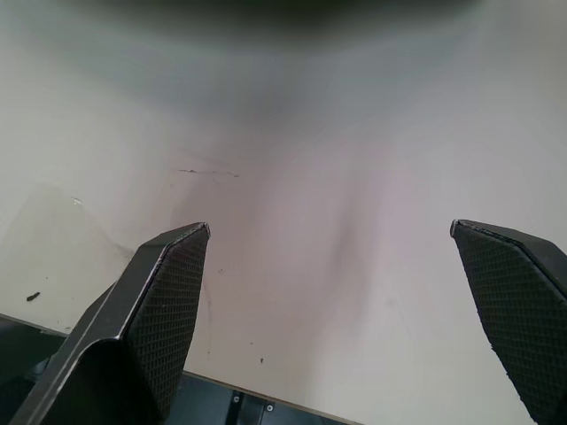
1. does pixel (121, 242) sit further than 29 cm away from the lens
no
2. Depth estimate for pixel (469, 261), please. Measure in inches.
Close to 3.7 in.
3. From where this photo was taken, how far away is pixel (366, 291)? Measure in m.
Roughly 0.155 m.
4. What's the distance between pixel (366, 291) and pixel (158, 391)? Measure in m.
I get 0.109 m.
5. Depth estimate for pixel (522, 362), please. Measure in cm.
It's about 7.1 cm away.
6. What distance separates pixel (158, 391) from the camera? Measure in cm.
Roughly 6.5 cm from the viewpoint.
